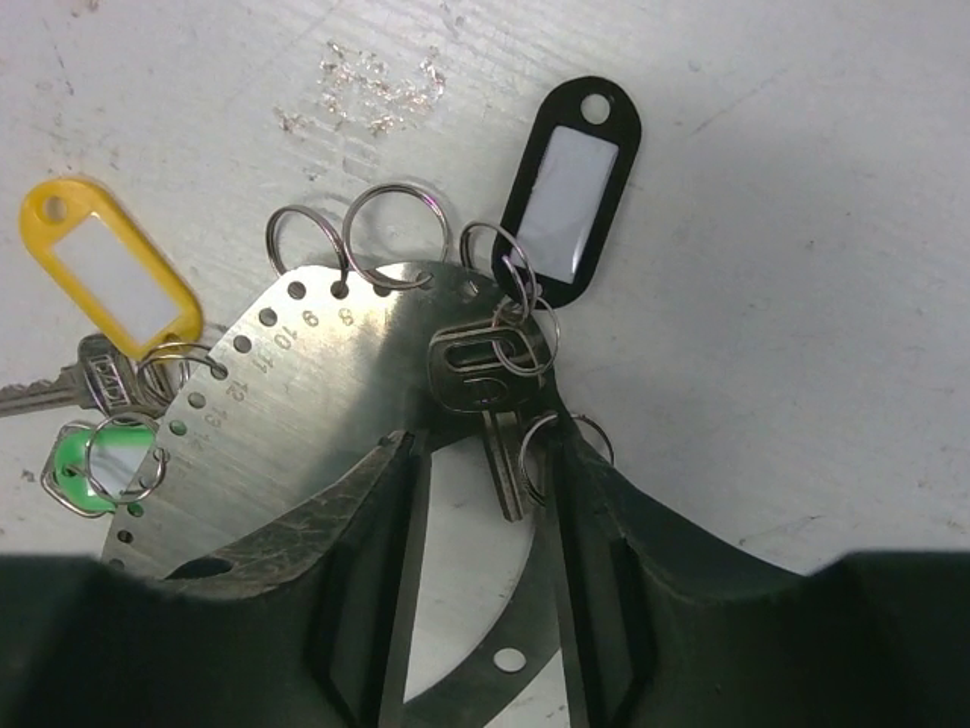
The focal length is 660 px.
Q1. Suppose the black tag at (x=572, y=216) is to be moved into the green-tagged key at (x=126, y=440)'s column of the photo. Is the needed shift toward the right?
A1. no

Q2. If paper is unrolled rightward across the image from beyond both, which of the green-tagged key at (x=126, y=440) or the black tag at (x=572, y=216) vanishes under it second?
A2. the black tag

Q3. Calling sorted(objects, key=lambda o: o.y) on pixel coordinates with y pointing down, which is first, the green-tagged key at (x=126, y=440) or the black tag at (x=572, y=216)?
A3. the black tag

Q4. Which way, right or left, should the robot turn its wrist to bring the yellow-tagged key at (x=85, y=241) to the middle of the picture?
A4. left

